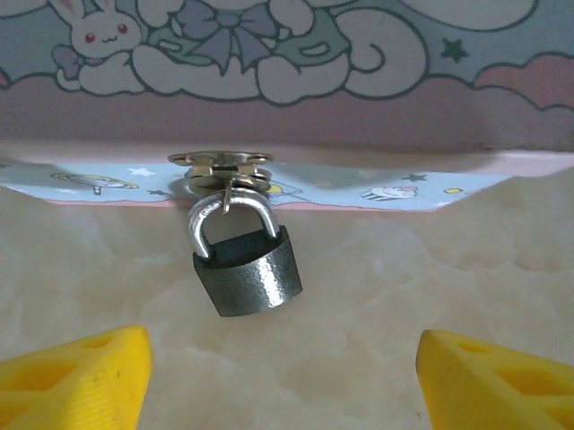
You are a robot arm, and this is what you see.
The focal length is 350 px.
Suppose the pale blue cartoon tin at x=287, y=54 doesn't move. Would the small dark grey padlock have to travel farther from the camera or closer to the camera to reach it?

closer

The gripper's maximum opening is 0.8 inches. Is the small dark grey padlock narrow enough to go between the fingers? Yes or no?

no

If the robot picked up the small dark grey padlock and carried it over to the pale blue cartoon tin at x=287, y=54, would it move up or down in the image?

up

